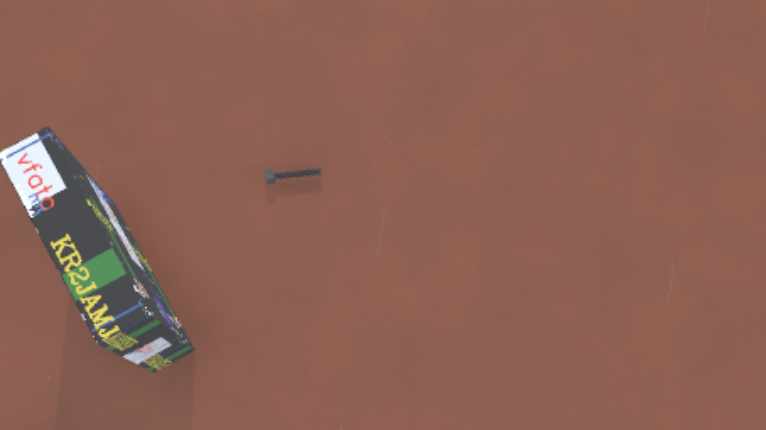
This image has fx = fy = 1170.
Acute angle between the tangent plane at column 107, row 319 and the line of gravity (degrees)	90
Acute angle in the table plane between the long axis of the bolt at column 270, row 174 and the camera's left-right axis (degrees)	7
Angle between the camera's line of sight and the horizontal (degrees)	78
